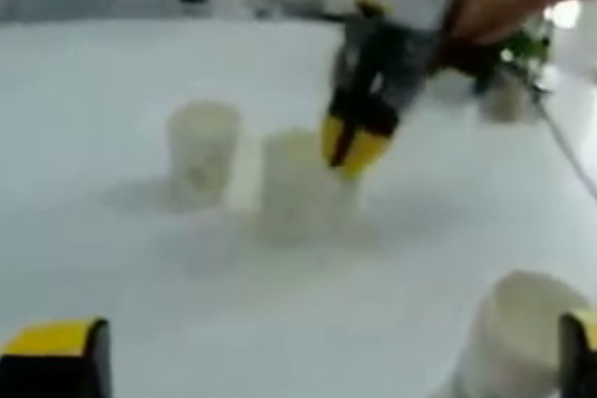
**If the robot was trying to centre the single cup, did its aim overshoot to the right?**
Yes.

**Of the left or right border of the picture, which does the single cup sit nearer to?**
Left.

